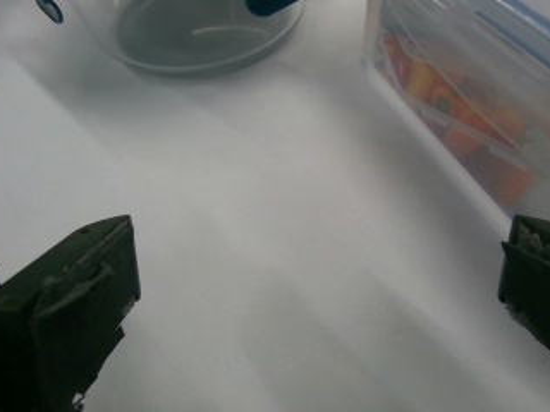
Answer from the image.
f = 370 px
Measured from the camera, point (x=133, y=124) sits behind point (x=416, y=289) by 56 millimetres.
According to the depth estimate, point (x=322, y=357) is 121 millimetres from the camera.
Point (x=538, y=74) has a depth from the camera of 96 millimetres.
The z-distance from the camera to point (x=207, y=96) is 193 millimetres.
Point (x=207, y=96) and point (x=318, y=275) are 112 millimetres apart.
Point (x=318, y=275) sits 136 millimetres from the camera.
